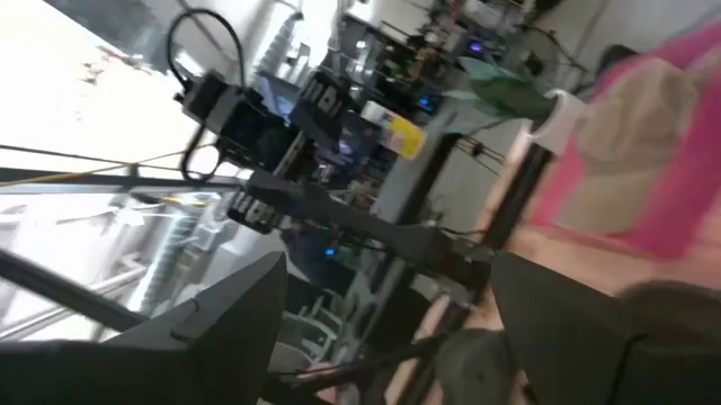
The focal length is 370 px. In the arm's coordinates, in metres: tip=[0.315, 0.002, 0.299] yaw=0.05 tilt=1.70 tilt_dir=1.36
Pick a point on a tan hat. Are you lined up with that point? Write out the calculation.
Tan hat: at (634, 127)
Where the gripper would land if it went straight down: below the image
Offset right in the image ≈ 0.210 m
Offset up in the image ≈ 0.291 m
Image right, in the arm's axes = (cos(yaw), sin(yaw)) = (cos(0.05), sin(0.05)) = (0.999, 0.050)
Image up, in the arm's axes = (-sin(yaw), cos(yaw)) = (-0.050, 0.999)
Move = offset right × image right + offset up × image up = 0.210 × (0.999, 0.050) + 0.291 × (-0.050, 0.999) = (0.195, 0.301) m
New position = tip + move = (0.315, 0.002) + (0.195, 0.301) = (0.510, 0.303) m
Length of the move = √(0.195² + 0.301²) = 0.359 m
Lined up (within 0.02 m)? 0.359 ≥ 0.02, so no
